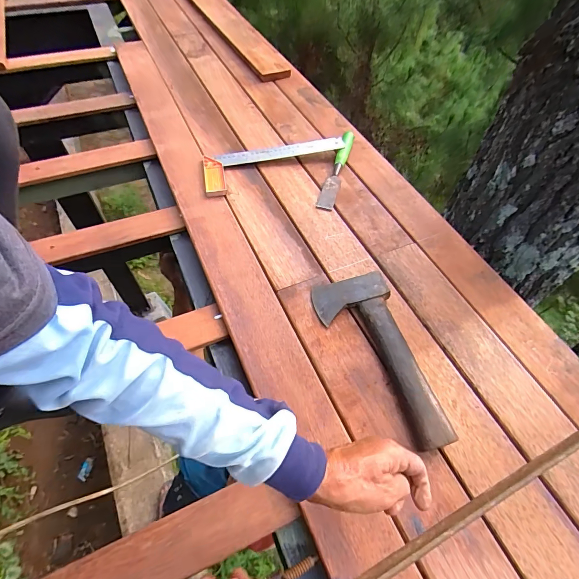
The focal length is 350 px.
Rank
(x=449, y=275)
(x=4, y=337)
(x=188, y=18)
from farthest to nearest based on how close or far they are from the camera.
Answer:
1. (x=188, y=18)
2. (x=449, y=275)
3. (x=4, y=337)

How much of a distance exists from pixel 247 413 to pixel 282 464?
0.166 ft

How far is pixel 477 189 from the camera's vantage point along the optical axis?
78.7 centimetres

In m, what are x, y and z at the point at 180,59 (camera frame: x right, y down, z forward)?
(-0.321, -0.677, 1.026)

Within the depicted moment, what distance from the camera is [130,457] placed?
7.145ft

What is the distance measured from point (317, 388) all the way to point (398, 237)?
0.325m

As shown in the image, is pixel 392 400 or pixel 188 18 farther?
pixel 188 18

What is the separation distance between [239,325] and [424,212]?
0.417 metres

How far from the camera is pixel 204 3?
3.968 ft

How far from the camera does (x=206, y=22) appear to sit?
1129 mm

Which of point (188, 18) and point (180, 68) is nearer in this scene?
point (180, 68)

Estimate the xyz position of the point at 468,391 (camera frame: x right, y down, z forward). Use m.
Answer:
(0.246, 0.140, 0.476)

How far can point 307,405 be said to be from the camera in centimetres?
45.1

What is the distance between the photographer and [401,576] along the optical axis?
1.176 ft

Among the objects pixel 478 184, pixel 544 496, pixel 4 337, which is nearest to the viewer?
pixel 4 337

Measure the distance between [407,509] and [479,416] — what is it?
0.156 metres

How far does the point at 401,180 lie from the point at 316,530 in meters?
0.640

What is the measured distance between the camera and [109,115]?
897 mm

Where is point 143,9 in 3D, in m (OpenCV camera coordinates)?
(-0.528, -1.010, 1.254)

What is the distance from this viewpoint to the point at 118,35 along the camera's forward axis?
1152 mm

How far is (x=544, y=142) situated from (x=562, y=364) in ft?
1.303

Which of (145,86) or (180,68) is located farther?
(180,68)

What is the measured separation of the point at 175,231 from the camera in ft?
2.181
